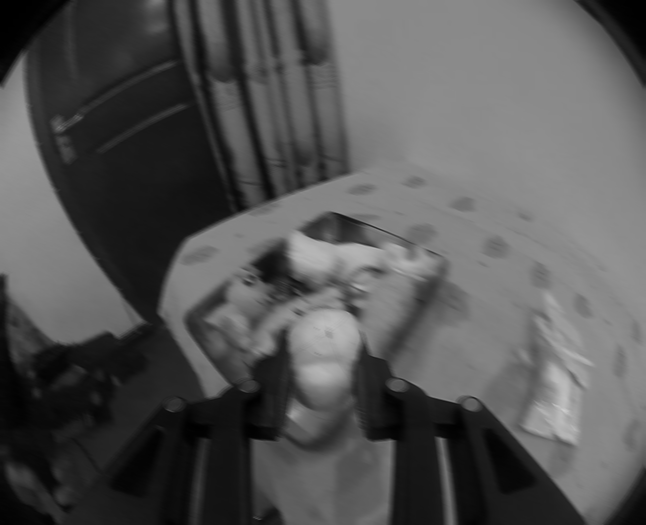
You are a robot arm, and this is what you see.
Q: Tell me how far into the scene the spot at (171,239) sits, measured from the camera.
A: Approx. 84.3 centimetres.
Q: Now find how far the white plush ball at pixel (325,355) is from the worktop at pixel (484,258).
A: Approx. 36.4 centimetres.
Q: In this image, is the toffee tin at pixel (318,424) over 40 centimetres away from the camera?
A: No.
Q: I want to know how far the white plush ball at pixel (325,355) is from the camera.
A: Approx. 9.6 centimetres.
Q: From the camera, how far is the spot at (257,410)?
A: Approx. 6.8 centimetres.
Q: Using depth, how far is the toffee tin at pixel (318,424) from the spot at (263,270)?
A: Approx. 18.2 centimetres.
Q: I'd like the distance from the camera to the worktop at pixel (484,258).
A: Approx. 34.5 centimetres.
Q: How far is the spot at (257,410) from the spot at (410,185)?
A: Approx. 57.1 centimetres.
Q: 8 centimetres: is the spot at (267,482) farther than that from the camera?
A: Yes.
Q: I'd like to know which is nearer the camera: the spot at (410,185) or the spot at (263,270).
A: The spot at (263,270).
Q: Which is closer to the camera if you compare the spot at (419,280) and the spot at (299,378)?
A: The spot at (299,378).
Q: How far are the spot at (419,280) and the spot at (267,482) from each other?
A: Approx. 25.1 centimetres.
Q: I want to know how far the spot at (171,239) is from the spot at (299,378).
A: Approx. 97.0 centimetres.
